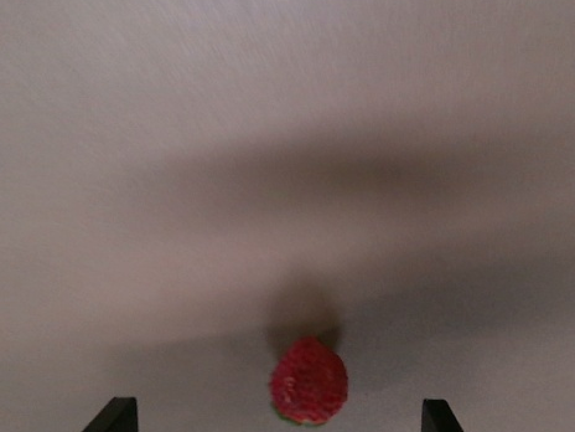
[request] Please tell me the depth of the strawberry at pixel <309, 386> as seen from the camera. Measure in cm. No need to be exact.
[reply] 18 centimetres
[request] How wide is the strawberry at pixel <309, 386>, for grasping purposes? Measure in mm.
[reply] 29 millimetres
